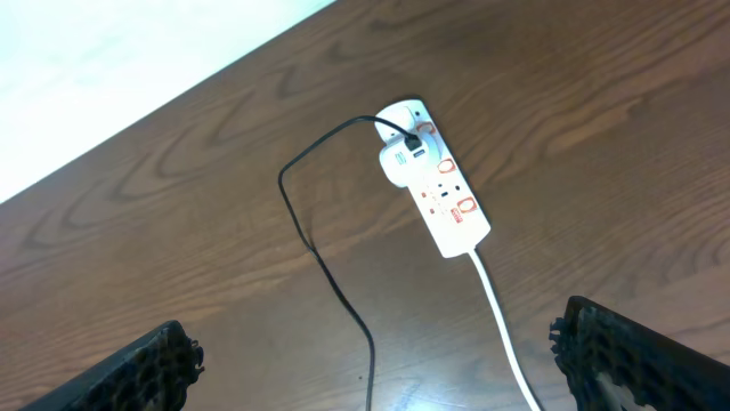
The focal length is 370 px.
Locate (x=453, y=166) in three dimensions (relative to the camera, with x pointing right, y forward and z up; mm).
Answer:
(113, 454, 46)

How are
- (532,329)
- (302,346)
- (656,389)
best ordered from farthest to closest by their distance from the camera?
1. (302,346)
2. (532,329)
3. (656,389)

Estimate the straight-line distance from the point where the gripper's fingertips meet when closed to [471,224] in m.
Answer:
0.36

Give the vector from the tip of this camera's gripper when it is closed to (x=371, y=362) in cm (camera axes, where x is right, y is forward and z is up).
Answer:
(1.2, 36.7, -16.4)

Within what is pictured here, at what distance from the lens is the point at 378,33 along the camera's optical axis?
530mm

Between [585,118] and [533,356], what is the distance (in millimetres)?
288

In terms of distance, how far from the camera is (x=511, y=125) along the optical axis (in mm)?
465

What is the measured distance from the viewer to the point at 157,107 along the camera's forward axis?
615mm

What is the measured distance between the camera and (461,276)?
1.472ft

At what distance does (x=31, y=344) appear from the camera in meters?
0.60

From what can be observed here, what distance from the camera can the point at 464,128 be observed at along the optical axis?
1.571 feet

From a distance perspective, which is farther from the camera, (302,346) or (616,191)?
(302,346)

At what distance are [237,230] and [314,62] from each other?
10.72 inches

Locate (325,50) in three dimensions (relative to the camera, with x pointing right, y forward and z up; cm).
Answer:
(-5.3, 54.8, 22.7)

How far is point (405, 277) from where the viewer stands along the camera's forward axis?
1.530ft

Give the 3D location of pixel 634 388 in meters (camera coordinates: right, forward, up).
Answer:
(0.052, 0.069, -0.035)

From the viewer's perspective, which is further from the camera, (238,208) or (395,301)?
(238,208)

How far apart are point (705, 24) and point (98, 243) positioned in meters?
0.89

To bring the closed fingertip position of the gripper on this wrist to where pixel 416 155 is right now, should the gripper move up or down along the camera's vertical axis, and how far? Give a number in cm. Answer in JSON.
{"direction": "up", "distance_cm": 9.0}

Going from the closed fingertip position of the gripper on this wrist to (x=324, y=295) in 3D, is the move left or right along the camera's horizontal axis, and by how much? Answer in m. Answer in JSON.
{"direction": "left", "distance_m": 0.049}

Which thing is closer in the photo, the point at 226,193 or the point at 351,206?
the point at 351,206

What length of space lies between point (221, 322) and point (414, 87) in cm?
42.5

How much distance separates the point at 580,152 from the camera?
1.437ft

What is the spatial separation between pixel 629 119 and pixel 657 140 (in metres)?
0.04

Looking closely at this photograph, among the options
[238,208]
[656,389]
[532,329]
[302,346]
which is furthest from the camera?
[238,208]

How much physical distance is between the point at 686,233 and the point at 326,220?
0.41 m

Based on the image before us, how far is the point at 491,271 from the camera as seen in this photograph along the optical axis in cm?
44.2
